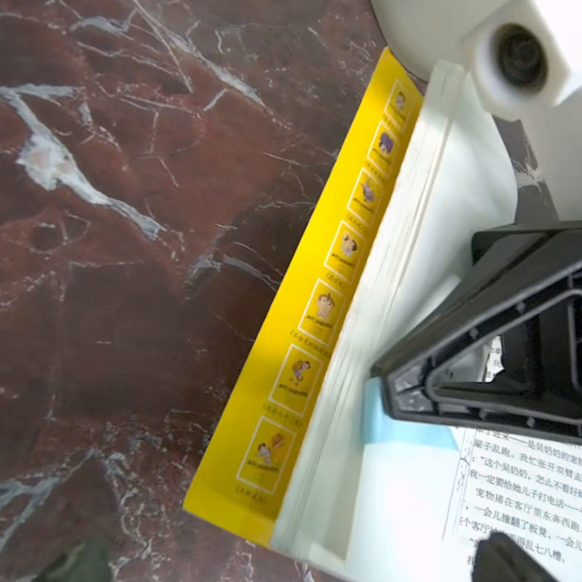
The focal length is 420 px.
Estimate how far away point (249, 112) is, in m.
0.245
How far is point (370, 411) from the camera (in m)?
0.132
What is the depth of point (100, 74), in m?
0.209
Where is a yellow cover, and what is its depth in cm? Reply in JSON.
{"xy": [239, 485], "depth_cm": 14.1}
